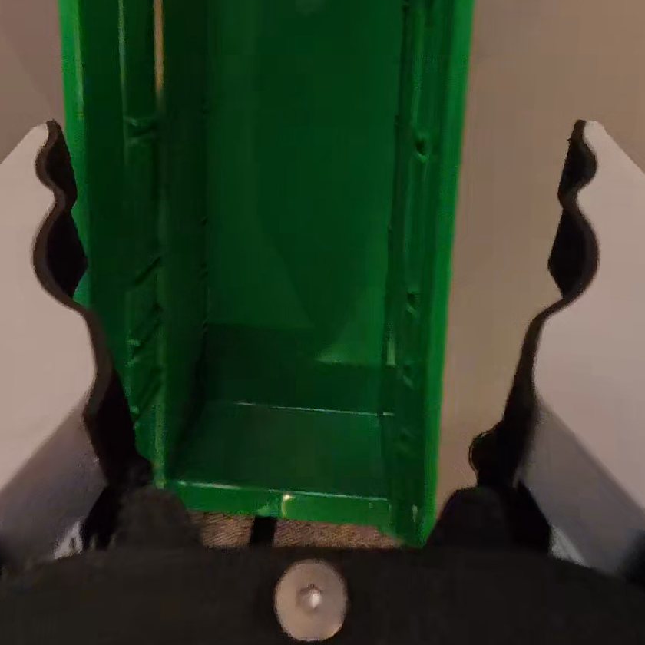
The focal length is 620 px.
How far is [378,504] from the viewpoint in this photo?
0.790 ft

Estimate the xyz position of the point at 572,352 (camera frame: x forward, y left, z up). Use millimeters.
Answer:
(79, -31, -3)

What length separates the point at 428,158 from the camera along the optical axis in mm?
167

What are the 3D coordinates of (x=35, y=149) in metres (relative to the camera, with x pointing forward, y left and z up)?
(0.109, 0.053, 0.032)

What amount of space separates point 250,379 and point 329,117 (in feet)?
0.38

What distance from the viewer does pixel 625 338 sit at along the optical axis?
80 millimetres

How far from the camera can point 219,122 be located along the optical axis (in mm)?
235

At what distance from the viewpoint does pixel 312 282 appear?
0.26m

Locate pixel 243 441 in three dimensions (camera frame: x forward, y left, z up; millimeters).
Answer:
(261, 31, -42)

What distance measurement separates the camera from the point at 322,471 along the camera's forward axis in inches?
9.88

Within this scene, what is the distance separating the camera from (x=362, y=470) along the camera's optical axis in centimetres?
25.1

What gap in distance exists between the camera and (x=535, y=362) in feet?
0.26

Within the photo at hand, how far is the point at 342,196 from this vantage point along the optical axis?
0.24 m
